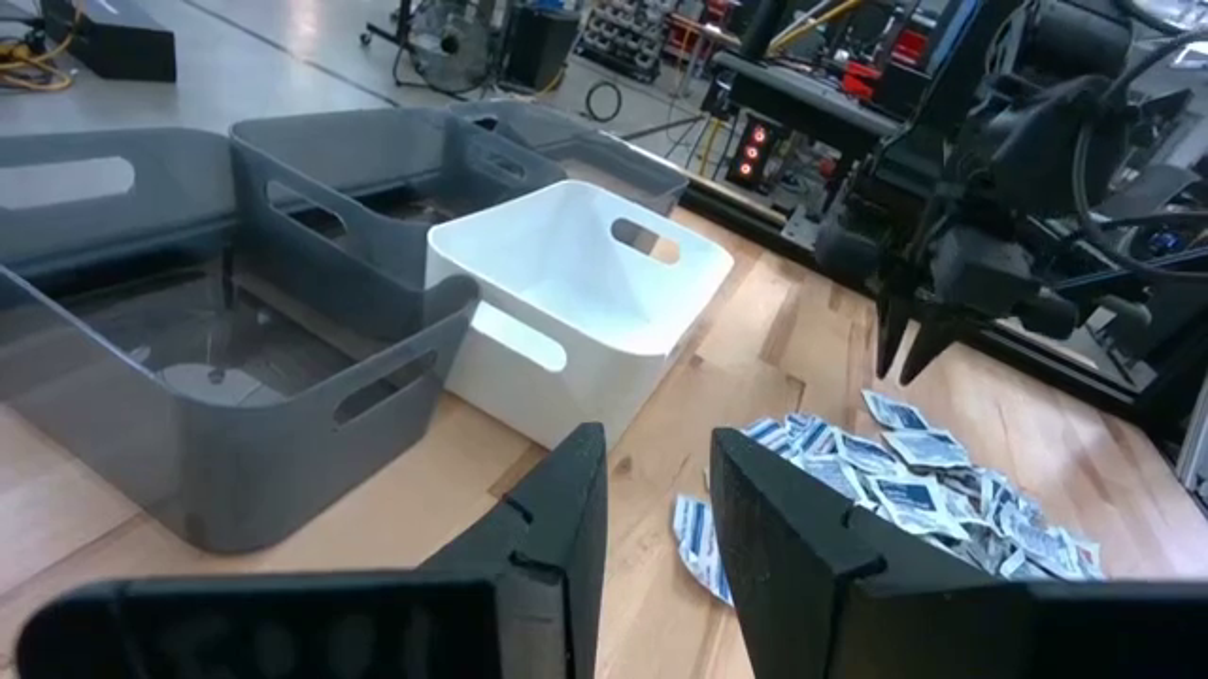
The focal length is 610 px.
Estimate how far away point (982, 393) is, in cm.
62.0
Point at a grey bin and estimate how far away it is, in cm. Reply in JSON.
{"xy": [223, 361], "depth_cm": 34.0}
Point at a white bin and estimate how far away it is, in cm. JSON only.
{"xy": [589, 310], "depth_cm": 48.0}
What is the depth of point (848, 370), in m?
0.563
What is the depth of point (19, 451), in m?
0.254
